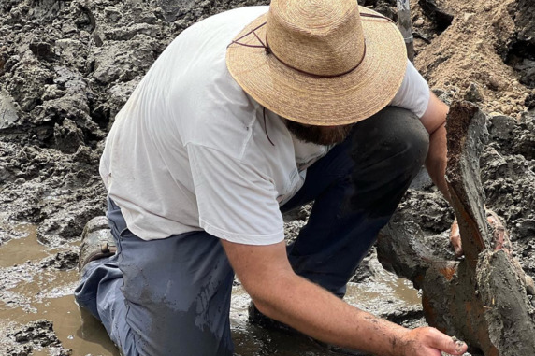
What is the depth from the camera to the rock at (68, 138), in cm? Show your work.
Opposite edges: (68, 118), (68, 153)
Actual size parallel to the image plane: about 20.6 cm
Size in pixels = 153 - 118 = 35 px
Focal length: about 840 px
Distance from the camera = focal length * actual size / size in pixels = 840 * 20.6 / 35 = 494.4 cm
